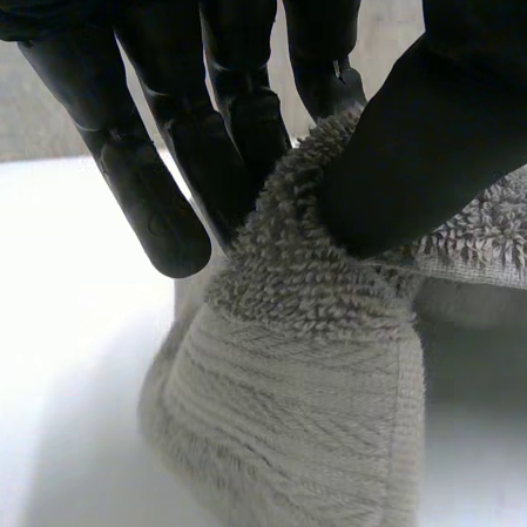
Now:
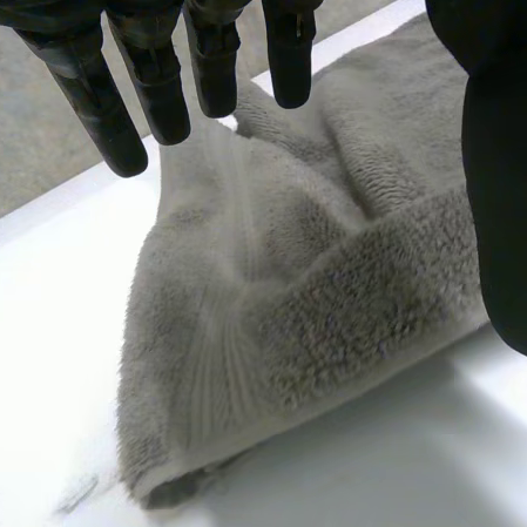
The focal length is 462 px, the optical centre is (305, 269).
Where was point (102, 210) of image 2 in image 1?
[100, 217]
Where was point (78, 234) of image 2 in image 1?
[67, 231]
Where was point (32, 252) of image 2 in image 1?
[15, 229]
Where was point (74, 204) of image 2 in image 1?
[77, 192]
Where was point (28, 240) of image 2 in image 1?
[17, 211]
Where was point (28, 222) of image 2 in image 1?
[25, 186]
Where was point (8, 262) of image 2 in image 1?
out of view
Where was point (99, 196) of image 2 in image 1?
[103, 198]
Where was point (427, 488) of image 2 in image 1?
out of view
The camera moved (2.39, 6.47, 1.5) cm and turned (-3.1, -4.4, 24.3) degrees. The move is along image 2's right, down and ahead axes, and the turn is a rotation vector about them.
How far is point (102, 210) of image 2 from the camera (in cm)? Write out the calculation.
Match in image 1: (100, 217)
Lens distortion: small
Corrected for the turn = (100, 217) rotated by (3.1, 4.4, -24.3) degrees = (132, 274)
Parallax in y = 274 - 210 = 64 px
Pixels from centre = 274 - 269 = 5 px
Depth = (focal length · move down - pixels from centre · move ahead) / parallax = (462 · 6.47 - 5 · 1.5) / 64 = (2989.14 - 7.5) / 64 = 2981.64 / 64 = 46.6 cm
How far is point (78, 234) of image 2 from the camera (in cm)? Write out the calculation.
Match in image 1: (67, 231)
Lens distortion: small
Corrected for the turn = (67, 231) rotated by (3.1, 4.4, -24.3) degrees = (109, 299)
Parallax in y = 299 - 234 = 65 px
Pixels from centre = 299 - 269 = 30 px
Depth = (focal length · move down - pixels from centre · move ahead) / parallax = (462 · 6.47 - 30 · 1.5) / 65 = (2989.14 - 45) / 65 = 2944.14 / 65 = 45.3 cm
